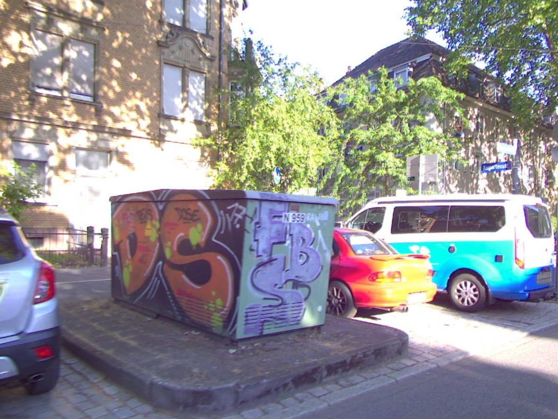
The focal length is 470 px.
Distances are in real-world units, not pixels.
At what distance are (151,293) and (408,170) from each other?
9.42 m

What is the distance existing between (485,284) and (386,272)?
2.44 meters

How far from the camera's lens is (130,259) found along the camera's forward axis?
6.59m

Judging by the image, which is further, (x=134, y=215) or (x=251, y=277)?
(x=134, y=215)

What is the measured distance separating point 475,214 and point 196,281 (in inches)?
229

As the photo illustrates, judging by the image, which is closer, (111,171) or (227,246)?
(227,246)

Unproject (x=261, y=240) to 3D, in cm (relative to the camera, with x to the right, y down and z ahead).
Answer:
(-18, 30, 486)

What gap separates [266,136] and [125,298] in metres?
11.1

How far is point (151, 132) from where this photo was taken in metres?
17.9

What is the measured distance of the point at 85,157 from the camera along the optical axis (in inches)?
658

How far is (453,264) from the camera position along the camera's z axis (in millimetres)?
8765

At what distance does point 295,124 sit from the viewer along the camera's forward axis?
1680 centimetres

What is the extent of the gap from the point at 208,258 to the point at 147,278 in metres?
1.50

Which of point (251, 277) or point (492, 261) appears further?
point (492, 261)

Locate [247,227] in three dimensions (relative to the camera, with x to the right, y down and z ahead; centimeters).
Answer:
(-31, 17, 462)

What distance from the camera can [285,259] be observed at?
511cm

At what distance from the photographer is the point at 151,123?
1814 centimetres

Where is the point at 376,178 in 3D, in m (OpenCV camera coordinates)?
(6.13, -1.86, 30.08)

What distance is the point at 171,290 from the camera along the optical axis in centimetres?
578

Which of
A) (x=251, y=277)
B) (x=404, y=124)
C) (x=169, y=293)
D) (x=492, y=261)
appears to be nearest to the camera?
(x=251, y=277)

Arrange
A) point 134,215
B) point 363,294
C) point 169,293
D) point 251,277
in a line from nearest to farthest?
1. point 251,277
2. point 169,293
3. point 134,215
4. point 363,294

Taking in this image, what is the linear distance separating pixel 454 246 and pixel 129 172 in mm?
12568

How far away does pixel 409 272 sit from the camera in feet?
23.6
